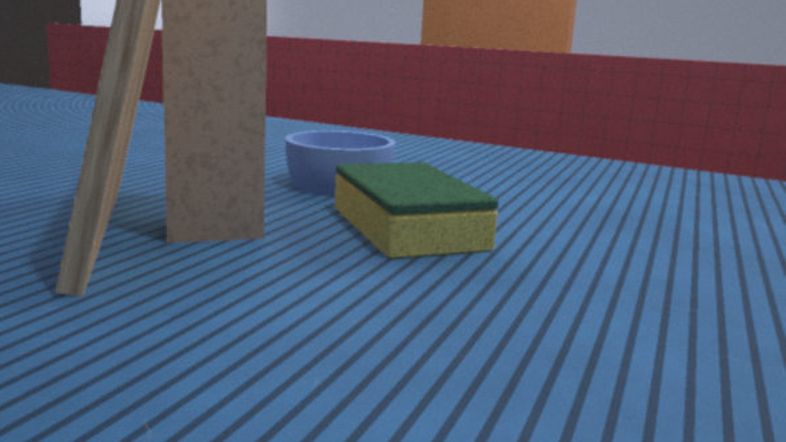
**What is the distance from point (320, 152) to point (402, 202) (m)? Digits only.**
0.128

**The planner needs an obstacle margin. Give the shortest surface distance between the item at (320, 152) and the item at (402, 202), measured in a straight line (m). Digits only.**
0.022

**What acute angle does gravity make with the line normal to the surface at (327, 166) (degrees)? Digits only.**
84

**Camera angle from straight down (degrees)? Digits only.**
73

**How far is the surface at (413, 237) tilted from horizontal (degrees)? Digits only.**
90

